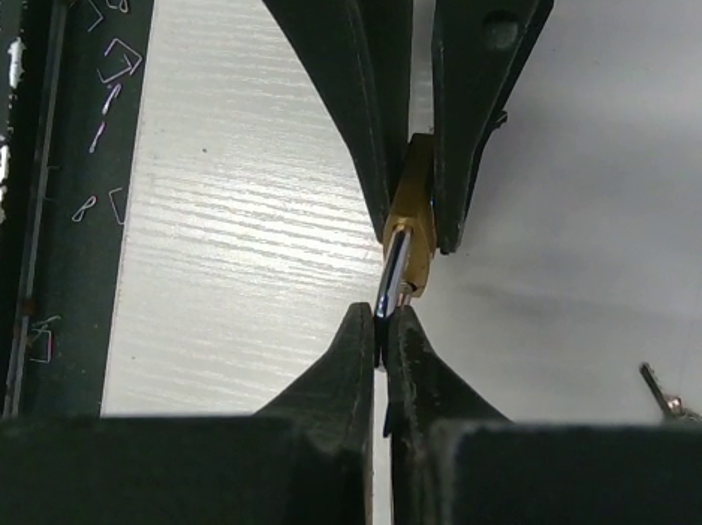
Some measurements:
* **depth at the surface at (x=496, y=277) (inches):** 7.4
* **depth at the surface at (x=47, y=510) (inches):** 1.3
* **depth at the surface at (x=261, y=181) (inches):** 7.8
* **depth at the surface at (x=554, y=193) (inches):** 7.2
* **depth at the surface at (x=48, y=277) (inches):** 9.0
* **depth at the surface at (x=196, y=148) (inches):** 7.9
